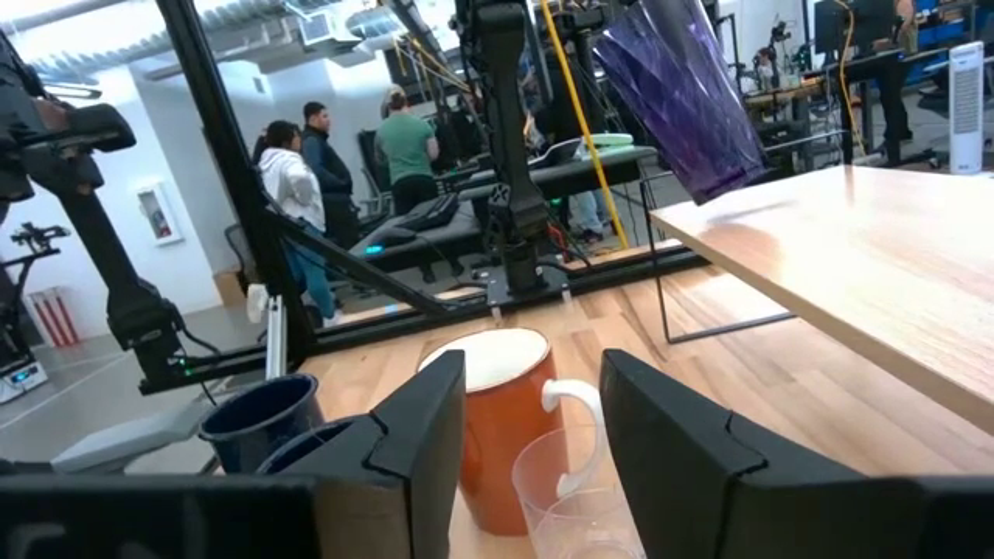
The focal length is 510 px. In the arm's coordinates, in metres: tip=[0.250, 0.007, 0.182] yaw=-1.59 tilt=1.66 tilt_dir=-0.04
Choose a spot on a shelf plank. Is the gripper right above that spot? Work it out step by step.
Shelf plank: pixel (870, 264)
Going straight down, the gripper lands: below the image
Offset right in the image ≈ 0.188 m
Offset up in the image ≈ 0.174 m
Image right, in the arm's axes = (cos(yaw), sin(yaw)) = (cos(-1.59), sin(-1.59)) = (-0.019, -1.000)
Image up, in the arm's axes = (-sin(yaw), cos(yaw)) = (1.000, -0.019)
Move = offset right × image right + offset up × image up = 0.188 × (-0.019, -1.000) + 0.174 × (1.000, -0.019) = (0.170, -0.191) m
Goal = tip + move = (0.250, 0.007) + (0.170, -0.191) = (0.420, -0.184) m
Length of the move = √(0.170² + (-0.191)²) = 0.256 m
Lined up (within 0.02 m)? 0.256 ≥ 0.02, so no
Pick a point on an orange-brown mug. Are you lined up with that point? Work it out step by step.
Orange-brown mug: pixel (505, 418)
Going straight down, the gripper lands: below the image
Offset right in the image ≈ -0.032 m
Offset up in the image ≈ 0.169 m
Image right, in the arm's axes = (cos(yaw), sin(yaw)) = (cos(-1.59), sin(-1.59)) = (-0.019, -1.000)
Image up, in the arm's axes = (-sin(yaw), cos(yaw)) = (1.000, -0.019)
Move = offset right × image right + offset up × image up = -0.032 × (-0.019, -1.000) + 0.169 × (1.000, -0.019) = (0.170, 0.029) m
Goal = tip + move = (0.250, 0.007) + (0.170, 0.029) = (0.420, 0.036) m
Length of the move = √(0.170² + 0.029²) = 0.172 m
Lined up (within 0.02 m)? 0.172 ≥ 0.02, so no
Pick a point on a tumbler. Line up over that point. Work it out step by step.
Tumbler: pixel (679, 90)
Going straight down, the gripper lands: below the image
Offset right in the image ≈ 0.154 m
Offset up in the image ≈ 0.343 m
Image right, in the arm's axes = (cos(yaw), sin(yaw)) = (cos(-1.59), sin(-1.59)) = (-0.019, -1.000)
Image up, in the arm's axes = (-sin(yaw), cos(yaw)) = (1.000, -0.019)
Move = offset right × image right + offset up × image up = 0.154 × (-0.019, -1.000) + 0.343 × (1.000, -0.019) = (0.340, -0.161) m
Goal = tip + move = (0.250, 0.007) + (0.340, -0.161) = (0.590, -0.154) m
Length of the move = √(0.340² + (-0.161)²) = 0.376 m
Lined up already (within 0.02 m)? 0.376 ≥ 0.02, so no
